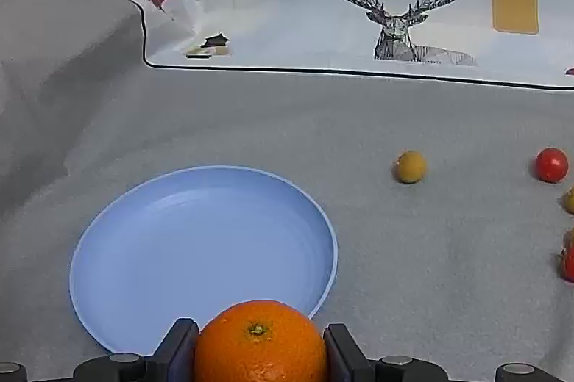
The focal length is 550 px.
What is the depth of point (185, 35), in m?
0.71
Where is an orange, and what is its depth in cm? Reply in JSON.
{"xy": [260, 364], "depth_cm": 11.8}
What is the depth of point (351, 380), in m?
0.10
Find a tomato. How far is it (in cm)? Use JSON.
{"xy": [551, 165], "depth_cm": 43.8}
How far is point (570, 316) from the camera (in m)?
0.34
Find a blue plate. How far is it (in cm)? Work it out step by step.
Pixel: (195, 241)
Edges: (70, 285), (329, 223)
Apparent span = sqrt((329 - 70)^2 + (285 - 223)^2) = 266 px
Actual span ≈ 19.9 cm
Distance from the camera = focal length * actual span / apparent span = 550 * 19.9 / 266 = 41.1 cm
